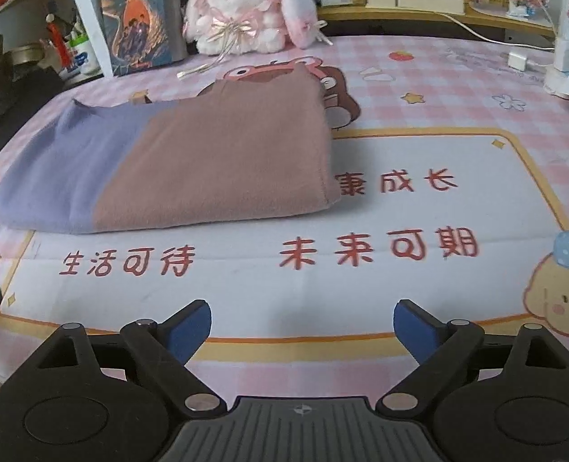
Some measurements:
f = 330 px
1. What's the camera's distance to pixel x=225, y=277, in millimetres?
217
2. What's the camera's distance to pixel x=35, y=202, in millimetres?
296
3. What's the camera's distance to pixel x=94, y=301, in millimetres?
219
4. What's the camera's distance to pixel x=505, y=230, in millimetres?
202
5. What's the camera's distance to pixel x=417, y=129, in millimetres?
292
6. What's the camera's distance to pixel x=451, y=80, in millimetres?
353
